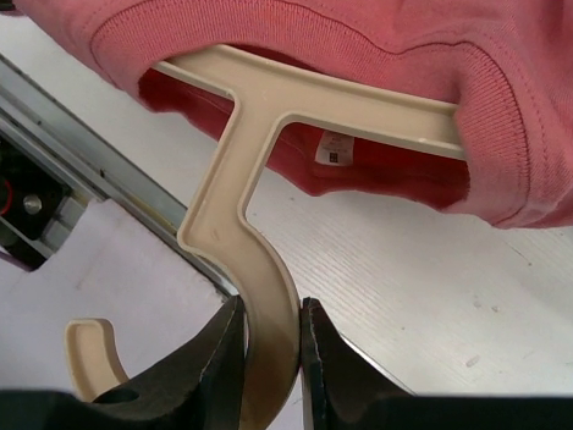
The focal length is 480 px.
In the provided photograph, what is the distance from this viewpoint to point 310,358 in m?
0.09

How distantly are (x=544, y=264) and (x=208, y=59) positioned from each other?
357 mm

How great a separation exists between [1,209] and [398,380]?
1.401 ft

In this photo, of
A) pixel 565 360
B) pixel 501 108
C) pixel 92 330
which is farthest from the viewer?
pixel 565 360

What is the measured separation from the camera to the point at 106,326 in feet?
0.50

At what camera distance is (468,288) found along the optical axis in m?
0.41

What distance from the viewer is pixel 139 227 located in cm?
47.2

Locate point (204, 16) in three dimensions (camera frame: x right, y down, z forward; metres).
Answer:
(-0.025, -0.060, 0.151)

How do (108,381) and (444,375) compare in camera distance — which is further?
(444,375)

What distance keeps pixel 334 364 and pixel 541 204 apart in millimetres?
87

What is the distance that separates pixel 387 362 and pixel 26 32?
1.545 feet

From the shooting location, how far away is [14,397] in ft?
0.11

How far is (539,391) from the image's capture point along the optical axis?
1.340 ft

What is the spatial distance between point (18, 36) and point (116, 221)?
8.03 inches

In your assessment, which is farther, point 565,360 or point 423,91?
point 565,360

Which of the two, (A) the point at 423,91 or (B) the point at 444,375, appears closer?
(A) the point at 423,91

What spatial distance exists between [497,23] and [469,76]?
20 millimetres

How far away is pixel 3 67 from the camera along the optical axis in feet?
1.64

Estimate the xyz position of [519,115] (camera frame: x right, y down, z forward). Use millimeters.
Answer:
(63, -27, 129)

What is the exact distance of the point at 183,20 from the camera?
0.15 m

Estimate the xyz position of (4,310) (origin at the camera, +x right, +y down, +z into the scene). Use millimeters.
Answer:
(-307, 104, 515)

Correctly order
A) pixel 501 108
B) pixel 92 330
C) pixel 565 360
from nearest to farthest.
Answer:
pixel 501 108, pixel 92 330, pixel 565 360

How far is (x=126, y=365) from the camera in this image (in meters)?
0.49
